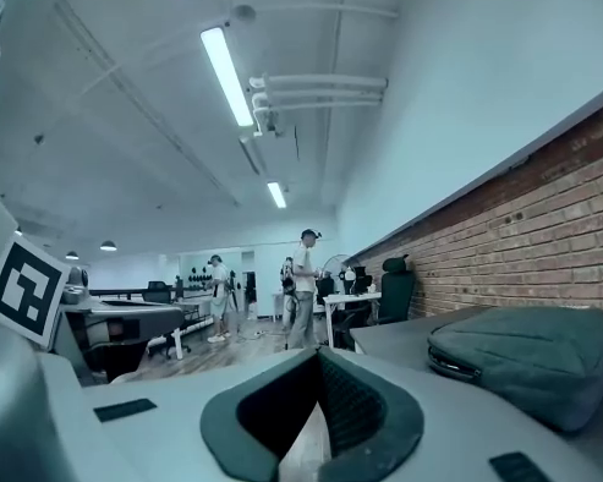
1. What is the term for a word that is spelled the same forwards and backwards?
Such a word is called a palindrome.
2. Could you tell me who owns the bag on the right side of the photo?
The photo does not reveal who owns the bag.
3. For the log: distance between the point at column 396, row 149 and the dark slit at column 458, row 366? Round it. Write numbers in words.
One hundred sixty-six centimetres.
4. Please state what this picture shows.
The picture shows a wide-angle view of an indoor workspace with a brick and white wall, desks, chairs and two people standing in the background, seen from behind a gripper.
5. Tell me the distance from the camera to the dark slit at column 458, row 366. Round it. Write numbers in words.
Twenty-four centimetres.
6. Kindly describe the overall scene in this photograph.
The scene is a large room with a white ceiling, long fluorescent lights and exposed pipes, and its right wall is partly brick. Two people wearing light-coloured shirts stand near desks in the middle distance, and a dark bag rests on a surface at the right. The gripper's pale body and dark jaws fill the lower foreground, and part of a black-and-white square marker is visible at the left edge.
